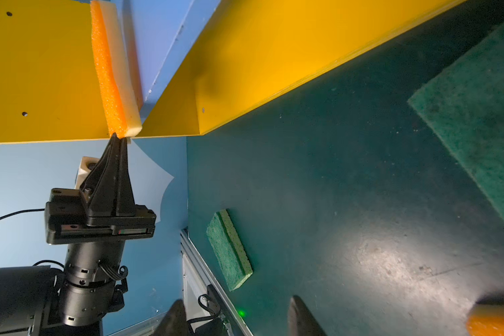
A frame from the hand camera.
Sideways adjustment for the orange sponge near (x=498, y=334) in inches?
Answer:
6 to the right
how far ahead of the gripper tips is the green sponge near (x=236, y=267) along its axis
(in inches) Just the number.
Answer:
8
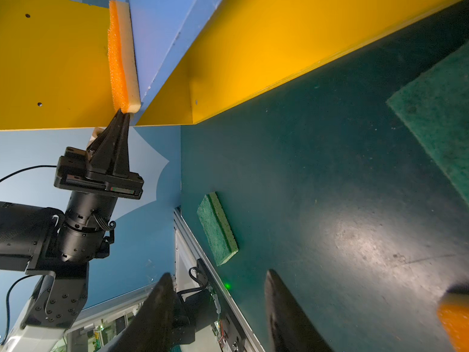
how far ahead of the gripper tips is the green sponge near (x=210, y=211) along its axis
(in inches) Just the number.
Answer:
10
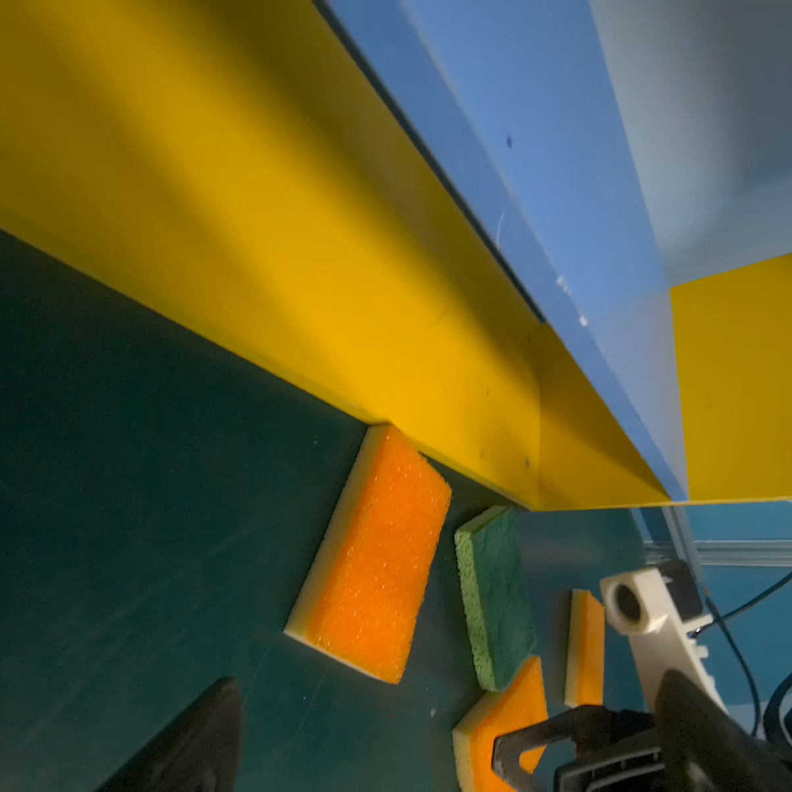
how far ahead of the gripper tips is the green sponge near (x=500, y=633) along its axis
(in inches) Just the number.
Answer:
7
